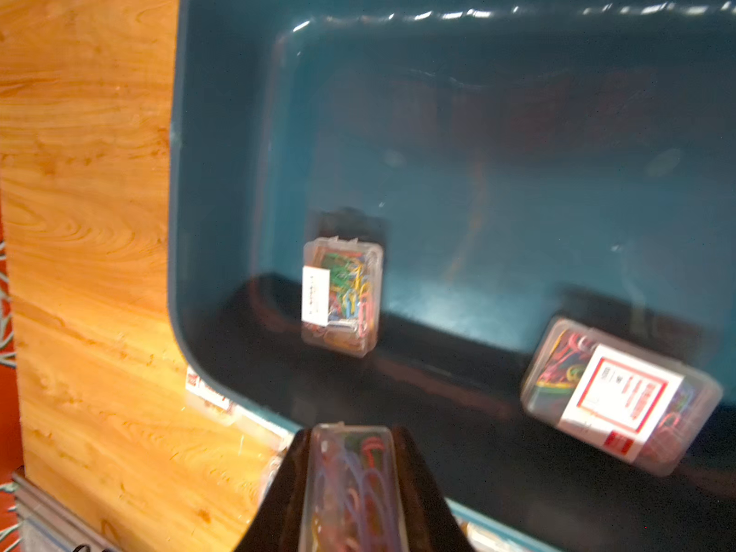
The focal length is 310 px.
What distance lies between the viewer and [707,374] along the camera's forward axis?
164 mm

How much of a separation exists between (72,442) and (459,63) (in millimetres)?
599

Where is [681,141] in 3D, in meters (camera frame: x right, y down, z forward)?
(0.148, -0.059, 0.152)

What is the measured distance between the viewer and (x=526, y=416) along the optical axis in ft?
0.637

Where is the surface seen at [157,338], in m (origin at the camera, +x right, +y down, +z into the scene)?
(-0.218, 0.060, 0.309)

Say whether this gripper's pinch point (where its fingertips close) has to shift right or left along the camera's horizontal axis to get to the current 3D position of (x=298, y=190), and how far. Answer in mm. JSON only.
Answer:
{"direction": "left", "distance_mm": 47}

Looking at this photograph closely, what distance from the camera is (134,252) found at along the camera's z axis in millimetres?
302

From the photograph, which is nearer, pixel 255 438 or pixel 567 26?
pixel 567 26

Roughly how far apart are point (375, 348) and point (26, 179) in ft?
1.508

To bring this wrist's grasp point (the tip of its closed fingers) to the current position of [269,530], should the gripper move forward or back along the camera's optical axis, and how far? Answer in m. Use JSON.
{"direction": "back", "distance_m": 0.035}

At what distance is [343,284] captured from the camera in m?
0.197

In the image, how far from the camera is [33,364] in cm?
40.8

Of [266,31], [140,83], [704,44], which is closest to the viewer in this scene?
[704,44]

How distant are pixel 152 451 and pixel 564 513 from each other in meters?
0.394

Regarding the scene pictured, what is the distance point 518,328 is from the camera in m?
0.188

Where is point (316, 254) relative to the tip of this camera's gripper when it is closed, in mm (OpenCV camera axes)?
(-30, -62, 103)

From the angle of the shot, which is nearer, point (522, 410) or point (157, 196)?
point (522, 410)

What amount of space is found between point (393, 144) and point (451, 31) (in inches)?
2.49

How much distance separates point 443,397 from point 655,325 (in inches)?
4.61

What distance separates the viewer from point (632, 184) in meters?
0.161

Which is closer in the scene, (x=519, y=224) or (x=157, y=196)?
(x=519, y=224)

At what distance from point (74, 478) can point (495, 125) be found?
63.3 cm

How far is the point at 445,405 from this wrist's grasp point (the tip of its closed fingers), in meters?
0.118

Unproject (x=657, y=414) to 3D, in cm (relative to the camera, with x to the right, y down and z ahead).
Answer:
(13.6, 6.0, 15.3)

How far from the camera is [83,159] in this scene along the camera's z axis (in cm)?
30.7

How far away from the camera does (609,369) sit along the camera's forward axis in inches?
6.15

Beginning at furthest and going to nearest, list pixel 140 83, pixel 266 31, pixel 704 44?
pixel 140 83
pixel 266 31
pixel 704 44
